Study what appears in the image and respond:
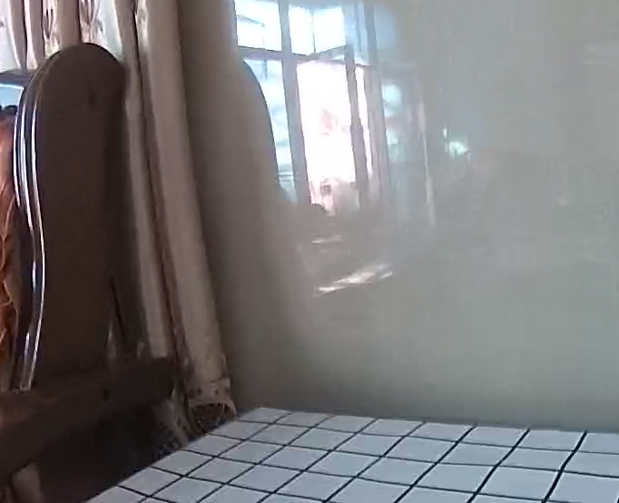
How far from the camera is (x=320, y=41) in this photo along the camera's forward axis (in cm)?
64.0

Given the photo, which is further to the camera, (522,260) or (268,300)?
(268,300)

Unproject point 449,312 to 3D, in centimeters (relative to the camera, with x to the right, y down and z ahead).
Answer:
(12.3, 5.3, 58.8)

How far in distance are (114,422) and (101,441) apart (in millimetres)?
25

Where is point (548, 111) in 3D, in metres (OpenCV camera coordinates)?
(0.186, -0.119, 0.519)

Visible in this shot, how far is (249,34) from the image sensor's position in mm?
690

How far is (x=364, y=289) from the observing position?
2.097ft

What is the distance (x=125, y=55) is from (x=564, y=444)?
58.9 centimetres

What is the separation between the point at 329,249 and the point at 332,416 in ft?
0.52

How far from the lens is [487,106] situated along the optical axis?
0.55 m

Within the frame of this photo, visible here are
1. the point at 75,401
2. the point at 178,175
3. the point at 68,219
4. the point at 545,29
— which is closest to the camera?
the point at 545,29

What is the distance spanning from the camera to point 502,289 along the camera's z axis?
557 millimetres

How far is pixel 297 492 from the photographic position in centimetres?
46.5

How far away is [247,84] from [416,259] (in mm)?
261

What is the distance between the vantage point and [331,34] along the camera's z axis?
2.074 feet

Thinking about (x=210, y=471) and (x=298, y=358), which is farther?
(x=298, y=358)

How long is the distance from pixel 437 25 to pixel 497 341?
28.4 cm

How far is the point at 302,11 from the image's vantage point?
0.65 meters

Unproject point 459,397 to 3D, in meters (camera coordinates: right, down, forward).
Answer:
(0.134, 0.130, 0.589)

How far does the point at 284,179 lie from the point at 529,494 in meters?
0.40

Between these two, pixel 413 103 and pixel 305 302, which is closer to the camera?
pixel 413 103

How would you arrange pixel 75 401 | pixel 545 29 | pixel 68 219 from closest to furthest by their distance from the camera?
pixel 545 29
pixel 75 401
pixel 68 219

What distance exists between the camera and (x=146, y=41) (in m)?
0.70
